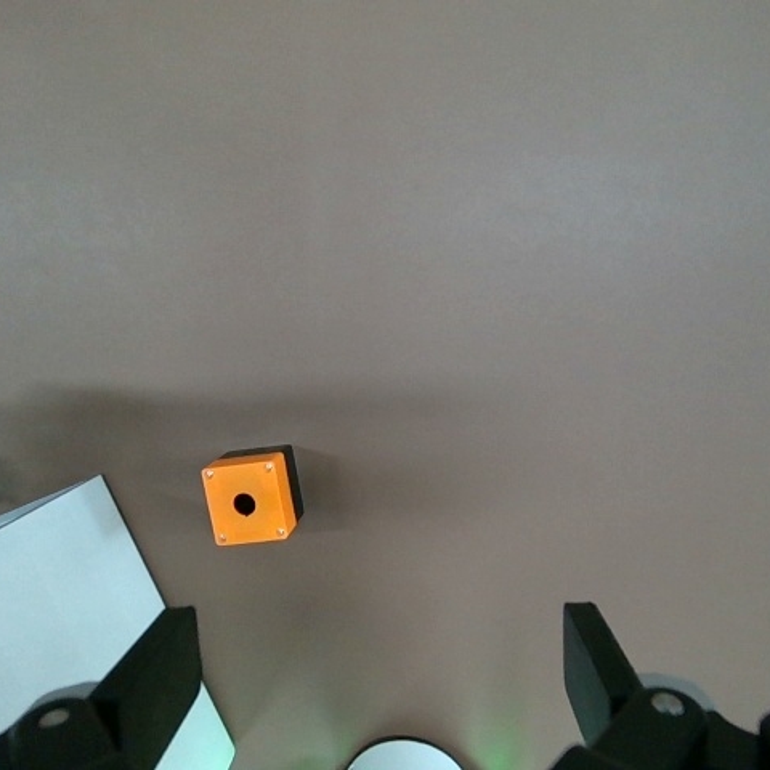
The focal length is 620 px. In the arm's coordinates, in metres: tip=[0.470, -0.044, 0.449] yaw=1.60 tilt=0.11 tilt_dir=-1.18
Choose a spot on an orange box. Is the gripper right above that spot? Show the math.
Orange box: at (252, 488)
Where the gripper would land: (454, 376)
Offset right in the picture ≈ -0.187 m
Offset up in the picture ≈ -0.097 m
Picture right, in the arm's axes = (cos(yaw), sin(yaw)) = (cos(1.60), sin(1.60)) = (-0.029, 1.000)
Picture up, in the arm's axes = (-sin(yaw), cos(yaw)) = (-1.000, -0.029)
Move = offset right × picture right + offset up × picture up = -0.187 × (-0.029, 1.000) + (-0.097) × (-1.000, -0.029) = (0.102, -0.184) m
New position = tip + move = (0.470, -0.044) + (0.102, -0.184) = (0.572, -0.228) m
Distance to move = √(0.102² + (-0.184)²) = 0.210 m
Lined up (within 0.02 m)? 0.210 ≥ 0.02, so no
